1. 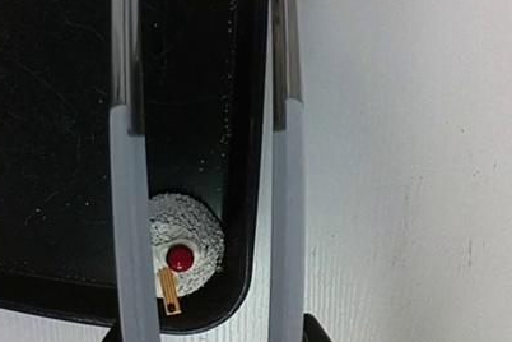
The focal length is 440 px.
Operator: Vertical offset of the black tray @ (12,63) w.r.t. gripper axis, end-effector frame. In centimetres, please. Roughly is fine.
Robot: 1 cm up
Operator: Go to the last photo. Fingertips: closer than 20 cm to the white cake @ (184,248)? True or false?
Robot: true
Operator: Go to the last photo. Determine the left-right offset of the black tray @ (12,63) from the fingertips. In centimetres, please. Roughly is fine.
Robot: 12 cm to the left
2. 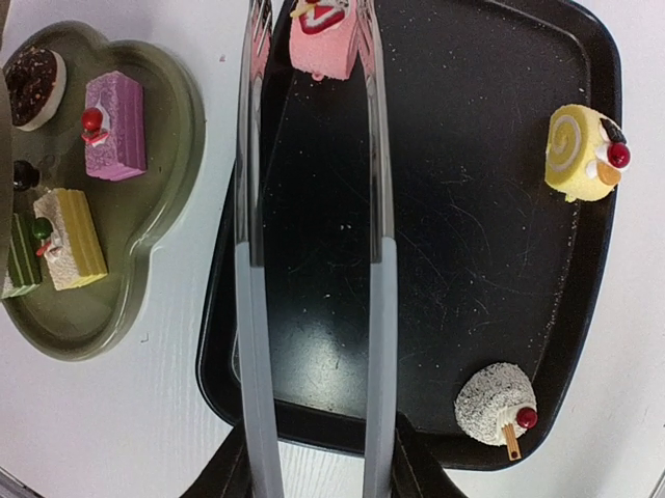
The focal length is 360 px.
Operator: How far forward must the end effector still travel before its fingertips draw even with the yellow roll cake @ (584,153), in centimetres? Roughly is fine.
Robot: about 11 cm
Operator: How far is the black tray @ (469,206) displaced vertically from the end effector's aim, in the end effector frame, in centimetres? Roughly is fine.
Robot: 2 cm up
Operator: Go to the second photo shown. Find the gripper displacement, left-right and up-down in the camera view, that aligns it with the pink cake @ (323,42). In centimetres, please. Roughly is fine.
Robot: 0 cm to the right, 11 cm up
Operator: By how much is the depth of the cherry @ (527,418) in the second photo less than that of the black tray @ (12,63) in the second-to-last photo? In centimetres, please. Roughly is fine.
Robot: 6 cm
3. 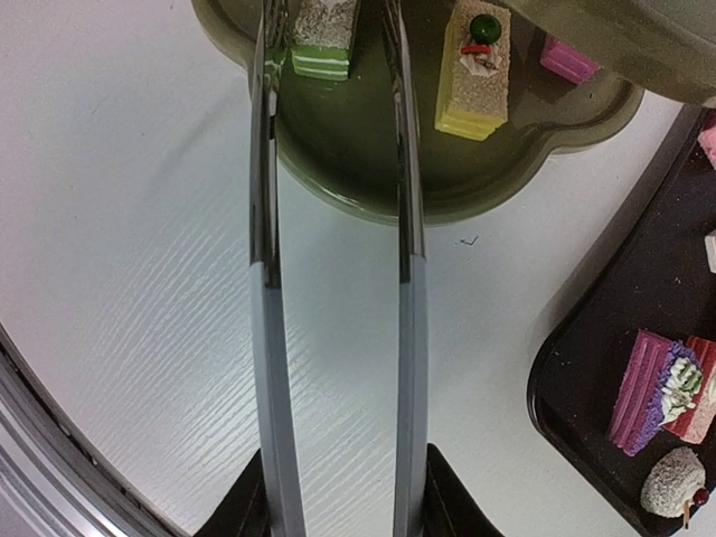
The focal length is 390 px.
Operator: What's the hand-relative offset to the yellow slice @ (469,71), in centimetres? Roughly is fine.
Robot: 5 cm to the right, 10 cm up, 11 cm forward
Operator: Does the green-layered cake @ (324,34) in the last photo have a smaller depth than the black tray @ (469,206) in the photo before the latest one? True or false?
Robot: true
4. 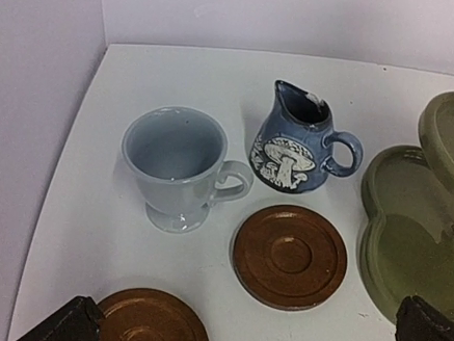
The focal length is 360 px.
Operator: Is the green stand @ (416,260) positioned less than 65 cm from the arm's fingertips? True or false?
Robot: true
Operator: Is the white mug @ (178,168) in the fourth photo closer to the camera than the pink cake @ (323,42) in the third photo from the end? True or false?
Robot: false
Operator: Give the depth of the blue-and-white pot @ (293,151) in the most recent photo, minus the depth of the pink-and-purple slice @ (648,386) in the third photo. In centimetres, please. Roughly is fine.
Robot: 18 cm
